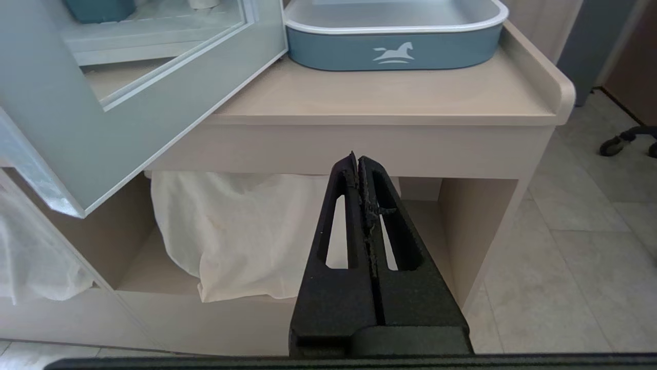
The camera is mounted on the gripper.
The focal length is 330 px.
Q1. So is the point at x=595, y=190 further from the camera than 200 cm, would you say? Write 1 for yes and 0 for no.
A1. 0

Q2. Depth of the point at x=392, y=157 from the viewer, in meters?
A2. I'd estimate 0.441 m.

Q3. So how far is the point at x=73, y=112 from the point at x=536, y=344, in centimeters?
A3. Estimated: 128.3 cm.

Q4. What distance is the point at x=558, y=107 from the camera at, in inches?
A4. It's roughly 14.8 in from the lens.

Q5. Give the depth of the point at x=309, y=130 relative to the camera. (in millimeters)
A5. It's roughly 422 mm from the lens.

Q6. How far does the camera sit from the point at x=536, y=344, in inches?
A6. I'd say 40.9 in.

